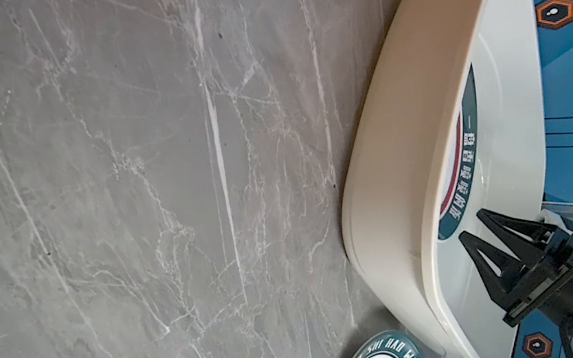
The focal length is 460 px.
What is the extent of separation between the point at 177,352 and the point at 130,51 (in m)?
0.152

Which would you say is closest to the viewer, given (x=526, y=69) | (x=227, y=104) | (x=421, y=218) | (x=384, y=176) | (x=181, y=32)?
(x=181, y=32)

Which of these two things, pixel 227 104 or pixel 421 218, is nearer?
pixel 227 104

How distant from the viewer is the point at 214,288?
0.276m

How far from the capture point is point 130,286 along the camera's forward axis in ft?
0.737

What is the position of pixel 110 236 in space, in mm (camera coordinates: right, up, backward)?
(-86, -26, -215)

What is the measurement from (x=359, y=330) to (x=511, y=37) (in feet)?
1.112

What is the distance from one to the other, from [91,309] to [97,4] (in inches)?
5.06

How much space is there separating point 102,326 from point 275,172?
15.5 cm

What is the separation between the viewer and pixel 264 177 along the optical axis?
0.315m

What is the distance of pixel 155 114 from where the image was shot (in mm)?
238

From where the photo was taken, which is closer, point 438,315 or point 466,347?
point 438,315

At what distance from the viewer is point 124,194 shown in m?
0.221

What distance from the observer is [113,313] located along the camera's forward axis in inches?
8.49

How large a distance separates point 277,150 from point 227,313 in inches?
4.32

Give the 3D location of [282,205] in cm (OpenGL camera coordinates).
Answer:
(-0.5, -2.0, -33.3)

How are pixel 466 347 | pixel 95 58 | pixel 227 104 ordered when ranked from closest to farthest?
1. pixel 95 58
2. pixel 227 104
3. pixel 466 347

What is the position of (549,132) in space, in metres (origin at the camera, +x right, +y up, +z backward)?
(0.367, 0.053, -0.709)

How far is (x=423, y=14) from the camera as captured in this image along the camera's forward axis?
0.419 m

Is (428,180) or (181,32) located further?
(428,180)

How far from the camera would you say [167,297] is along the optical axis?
0.245 m

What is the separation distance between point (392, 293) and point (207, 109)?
230mm

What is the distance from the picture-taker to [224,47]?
0.278 meters
